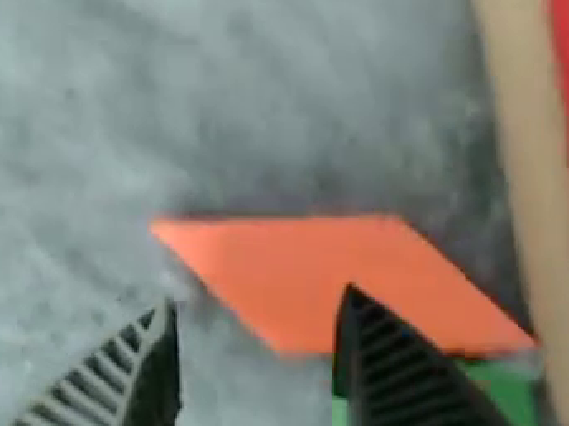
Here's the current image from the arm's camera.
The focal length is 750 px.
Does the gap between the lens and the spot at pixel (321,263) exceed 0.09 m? yes
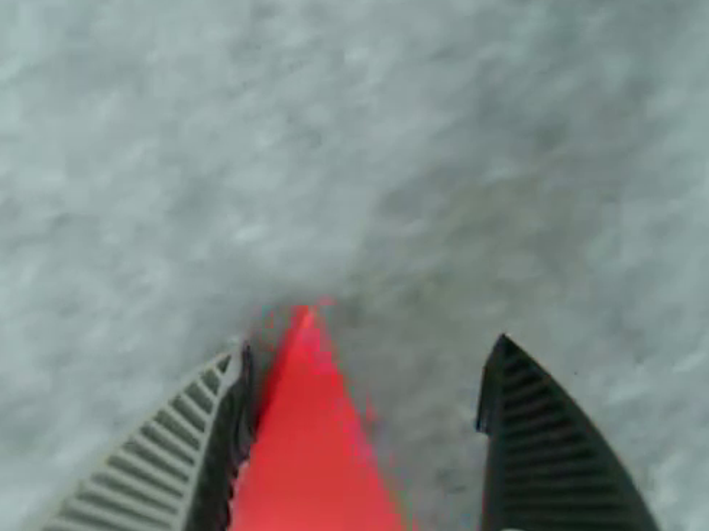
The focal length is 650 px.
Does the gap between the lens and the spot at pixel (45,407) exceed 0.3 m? no
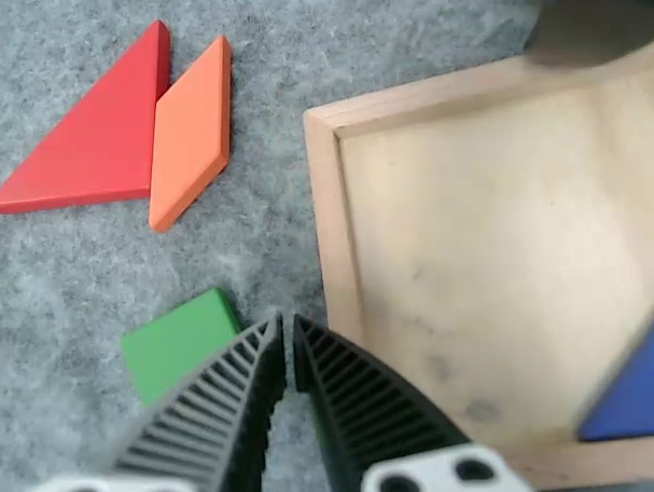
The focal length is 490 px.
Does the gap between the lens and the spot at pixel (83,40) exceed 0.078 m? yes
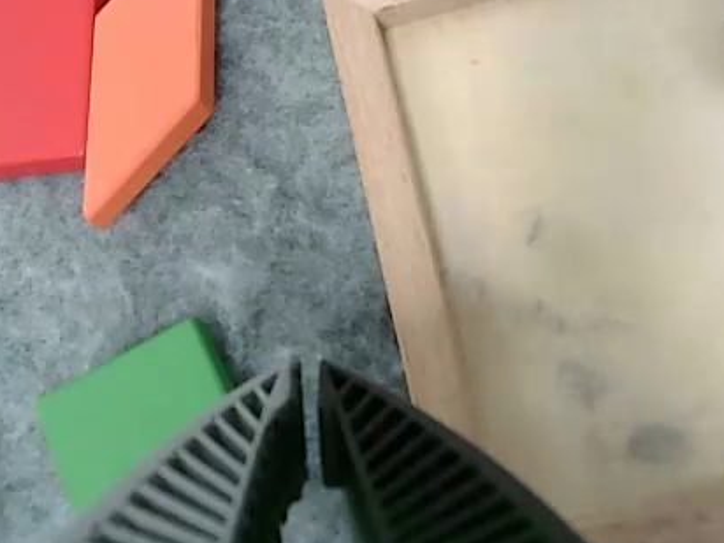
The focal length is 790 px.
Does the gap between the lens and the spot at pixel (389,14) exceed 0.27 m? no
